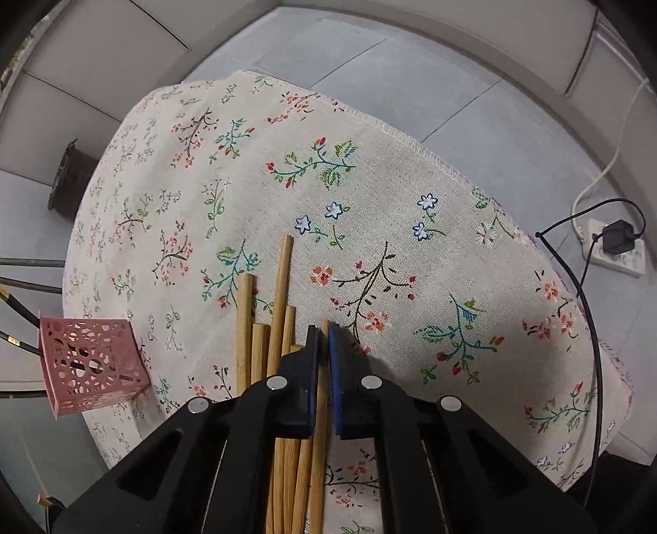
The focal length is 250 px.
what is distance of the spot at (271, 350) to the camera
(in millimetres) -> About 131 millimetres.
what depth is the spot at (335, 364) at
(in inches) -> About 3.5 inches.
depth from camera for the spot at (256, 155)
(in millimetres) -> About 152 millimetres.
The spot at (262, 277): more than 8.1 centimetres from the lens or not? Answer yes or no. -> Yes.
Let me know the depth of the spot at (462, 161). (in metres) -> About 0.355 metres.
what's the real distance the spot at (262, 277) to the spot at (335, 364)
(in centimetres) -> About 7.2 centimetres.
